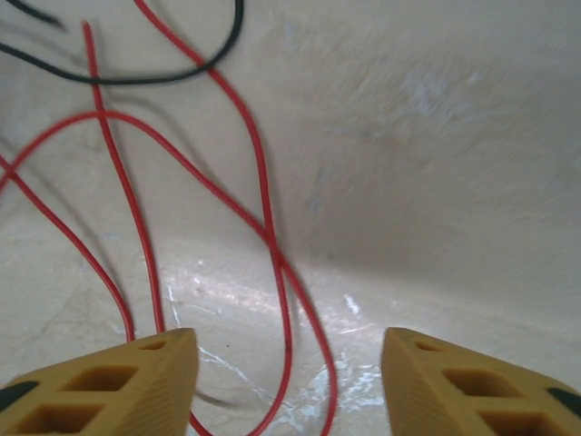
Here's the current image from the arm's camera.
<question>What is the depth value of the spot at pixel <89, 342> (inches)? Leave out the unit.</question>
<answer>6.9</answer>
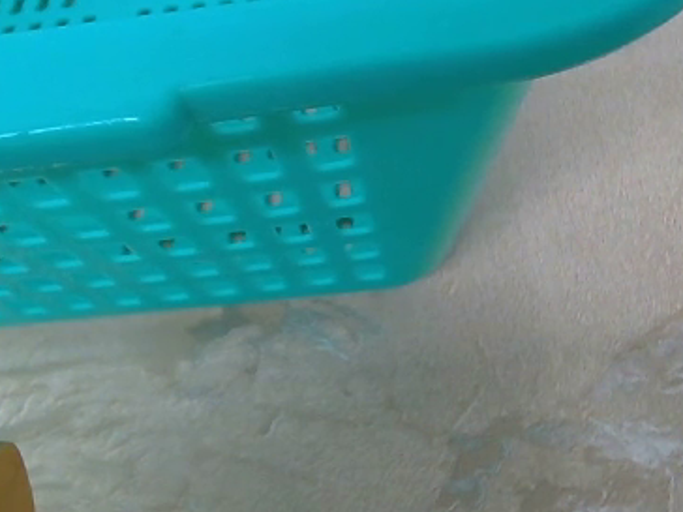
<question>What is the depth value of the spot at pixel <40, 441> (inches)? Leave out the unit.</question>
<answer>6.6</answer>
